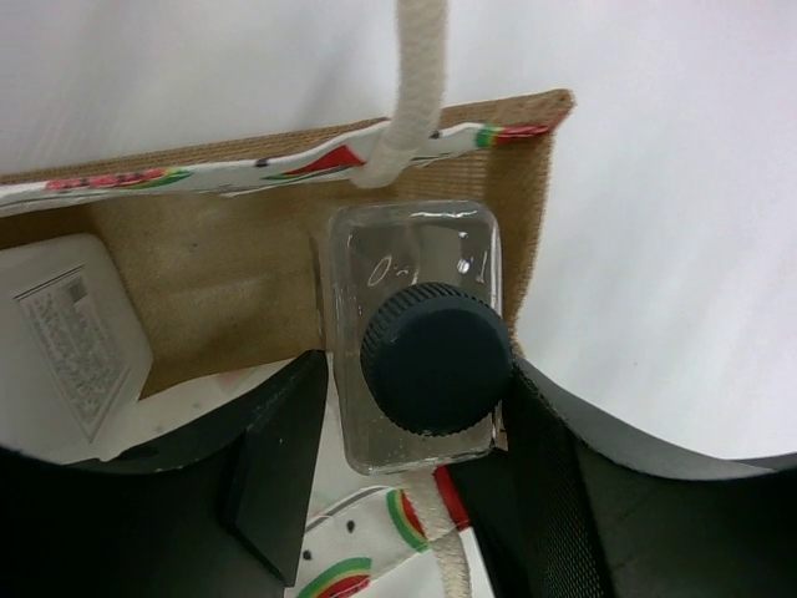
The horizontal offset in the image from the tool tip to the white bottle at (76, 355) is 105 millimeters to the left.
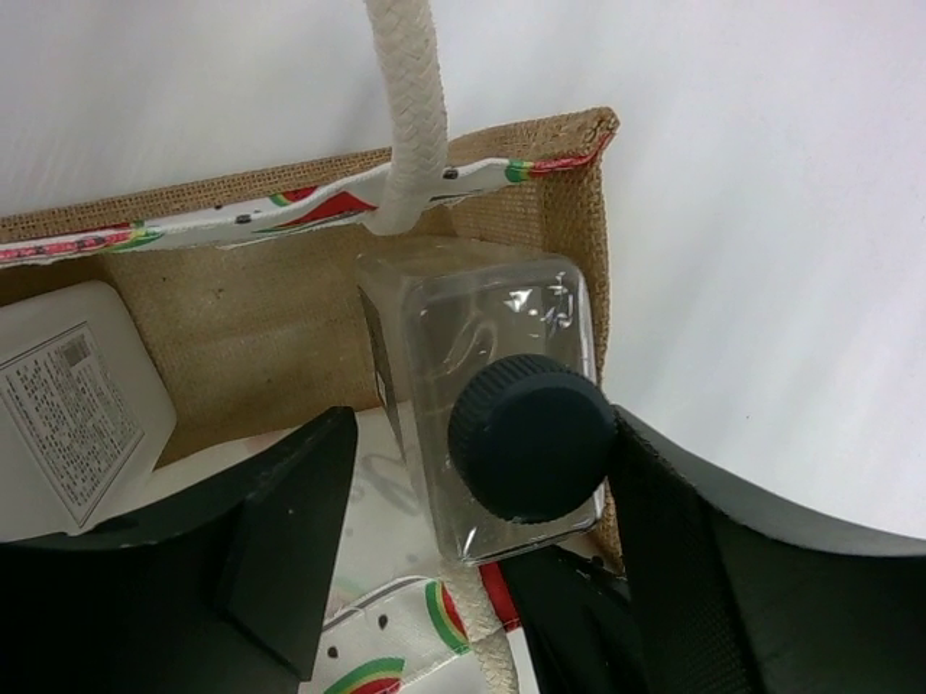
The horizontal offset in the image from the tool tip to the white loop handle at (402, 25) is 11 millimeters to the left.
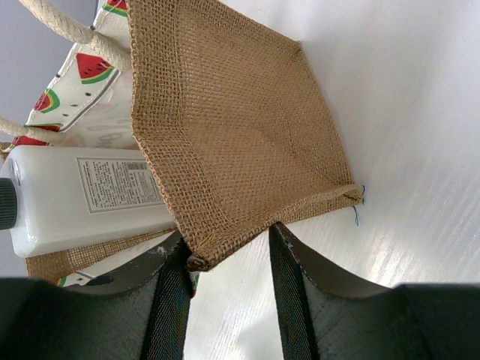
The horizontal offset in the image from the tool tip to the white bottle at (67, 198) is 122 millimeters to the left.
